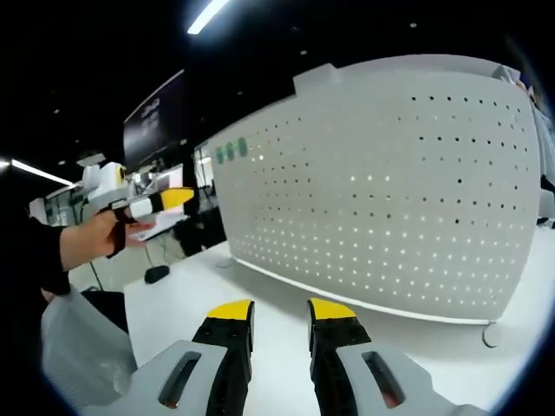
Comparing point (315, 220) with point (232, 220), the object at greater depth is point (232, 220).
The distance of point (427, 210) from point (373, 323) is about 200 millimeters.
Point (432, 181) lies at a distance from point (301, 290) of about 321 millimeters.
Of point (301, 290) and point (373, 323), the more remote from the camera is point (301, 290).
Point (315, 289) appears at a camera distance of 354 millimeters.
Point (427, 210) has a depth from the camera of 179 millimeters.
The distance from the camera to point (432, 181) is 166 millimeters.
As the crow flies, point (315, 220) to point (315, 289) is 154 millimeters.
